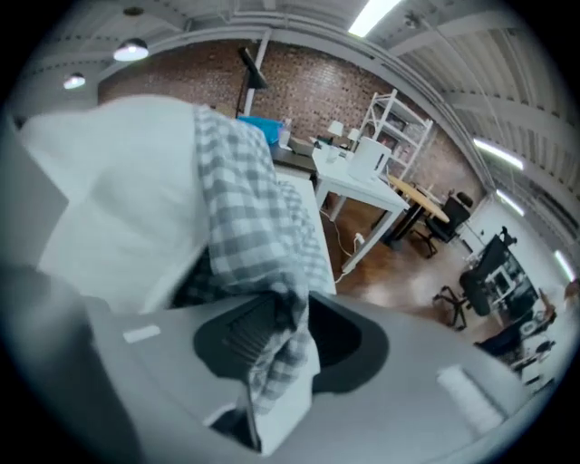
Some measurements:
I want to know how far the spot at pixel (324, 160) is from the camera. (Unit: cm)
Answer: 82.0 cm
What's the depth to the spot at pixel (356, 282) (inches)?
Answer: 44.3 in
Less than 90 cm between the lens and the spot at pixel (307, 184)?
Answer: yep
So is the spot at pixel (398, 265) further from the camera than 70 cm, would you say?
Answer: yep
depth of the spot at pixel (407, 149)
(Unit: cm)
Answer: 185.4 cm
